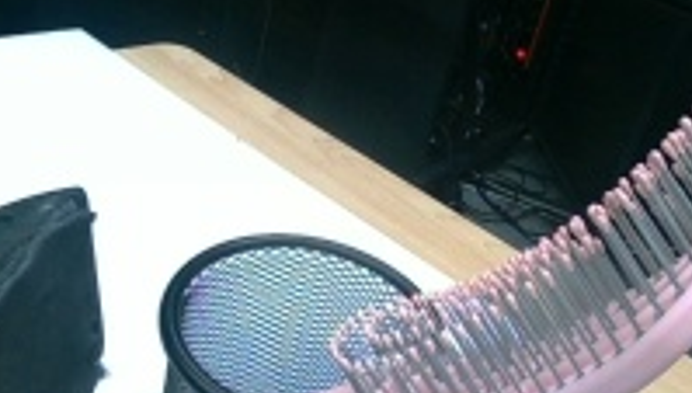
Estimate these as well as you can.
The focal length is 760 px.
The brush at (582, 332) sits 14 cm from the camera.
From the brush at (582, 332) to pixel (349, 85) it is 148 cm.
Relative to the camera, pixel (533, 99) sits at a depth of 206 cm.
